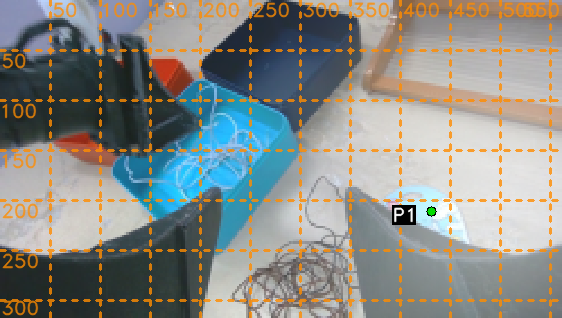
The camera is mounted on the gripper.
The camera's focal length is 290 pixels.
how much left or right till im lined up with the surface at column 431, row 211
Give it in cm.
Right: 15.0 centimetres.
